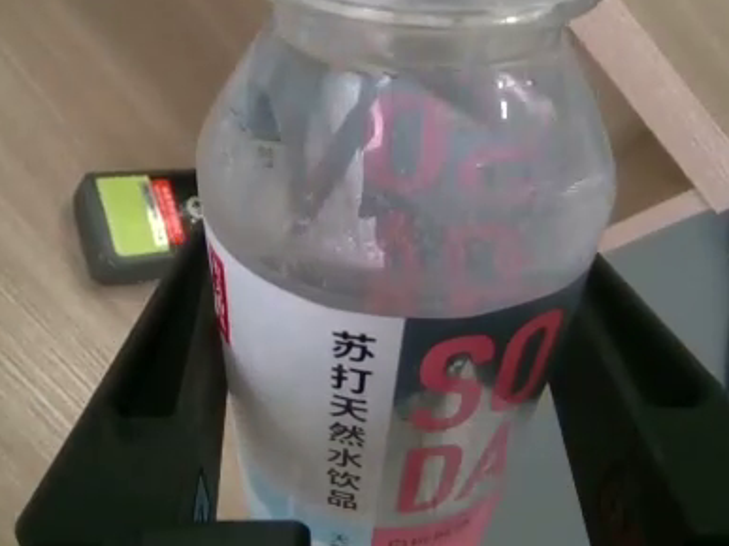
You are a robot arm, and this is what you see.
What's the depth of the point at [505, 307] in this frame?
a) 144 mm
b) 262 mm
c) 473 mm
d) 80 mm
d) 80 mm
Need depth of the point at [321, 322] from the camera.
a) 79 mm
b) 144 mm
a) 79 mm
Judging by depth only, is the point at [272, 381] nearer to the viewer than the point at [81, 285]?
a) Yes
b) No
a) Yes
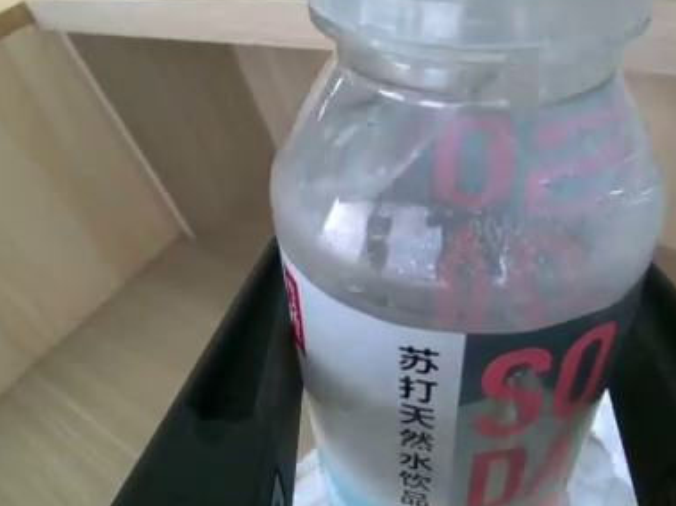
What's the depth of the point at [646, 444] in this frame?
a) 87 mm
b) 43 mm
a) 87 mm
Need depth of the point at [371, 398] from the camera.
a) 45 mm
b) 89 mm
c) 22 mm
d) 178 mm
b) 89 mm
Judging by depth only, is the point at [395, 211] nearer to the viewer than the point at [229, 120]?
a) Yes
b) No
a) Yes
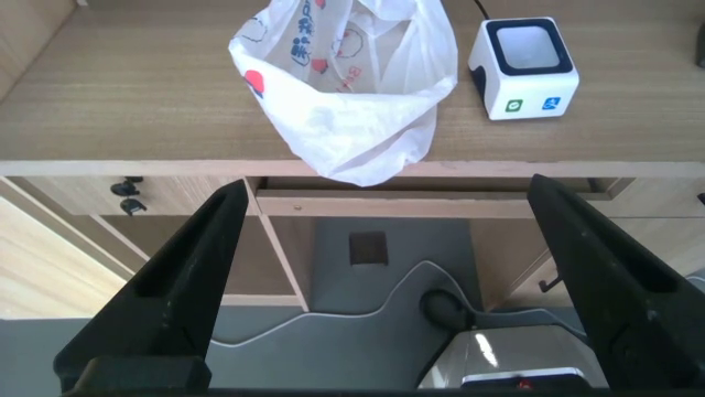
What's the depth of the point at [467, 147] in this frame?
a) 426 mm
b) 877 mm
c) 207 mm
d) 1806 mm
a) 426 mm
Need depth of the point at [546, 344] from the camera.
a) 774 mm
b) 488 mm
a) 774 mm
Judging by depth only, is the point at [228, 106] nearer to the viewer than the point at [561, 207]?
a) No
b) Yes
a) No
